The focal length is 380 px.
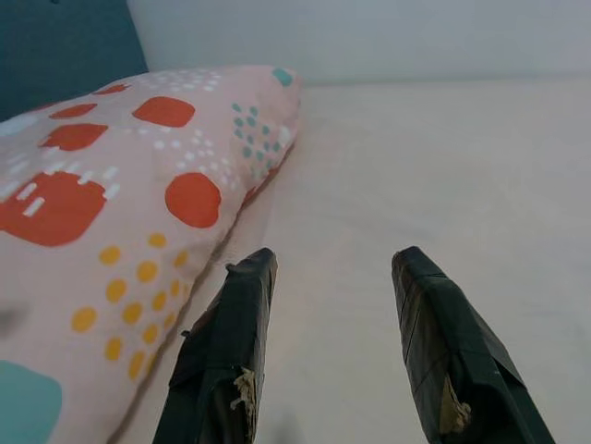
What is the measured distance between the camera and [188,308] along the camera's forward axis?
1.109 feet

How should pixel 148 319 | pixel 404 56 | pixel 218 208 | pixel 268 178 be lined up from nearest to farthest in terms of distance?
pixel 148 319
pixel 218 208
pixel 268 178
pixel 404 56

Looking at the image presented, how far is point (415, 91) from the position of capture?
2.567 feet

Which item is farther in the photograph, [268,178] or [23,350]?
[268,178]

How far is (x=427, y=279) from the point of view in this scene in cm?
8.2

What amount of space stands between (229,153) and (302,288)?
161 mm

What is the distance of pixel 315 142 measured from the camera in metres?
0.596

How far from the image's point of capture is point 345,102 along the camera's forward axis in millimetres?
759

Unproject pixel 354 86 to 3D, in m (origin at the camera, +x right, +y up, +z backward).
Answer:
(0.131, 0.293, -0.833)

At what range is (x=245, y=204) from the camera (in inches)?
18.69

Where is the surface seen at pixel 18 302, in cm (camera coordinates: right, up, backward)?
(-16.1, -4.9, -21.8)

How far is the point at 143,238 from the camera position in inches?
11.02

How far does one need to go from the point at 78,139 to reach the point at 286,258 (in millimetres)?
221

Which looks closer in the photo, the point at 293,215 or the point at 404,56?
the point at 293,215

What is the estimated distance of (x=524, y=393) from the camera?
6.1cm

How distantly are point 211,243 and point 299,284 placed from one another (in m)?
0.091

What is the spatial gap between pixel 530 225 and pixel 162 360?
372 mm

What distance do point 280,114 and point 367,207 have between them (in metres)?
0.193

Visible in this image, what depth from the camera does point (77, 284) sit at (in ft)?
0.772

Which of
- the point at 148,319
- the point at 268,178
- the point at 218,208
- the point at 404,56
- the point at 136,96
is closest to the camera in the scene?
the point at 148,319

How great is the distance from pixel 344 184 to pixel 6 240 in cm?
35.6

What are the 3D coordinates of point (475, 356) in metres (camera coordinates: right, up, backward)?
(0.031, -0.024, -0.064)

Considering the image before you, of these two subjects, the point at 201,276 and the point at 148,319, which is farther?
the point at 201,276
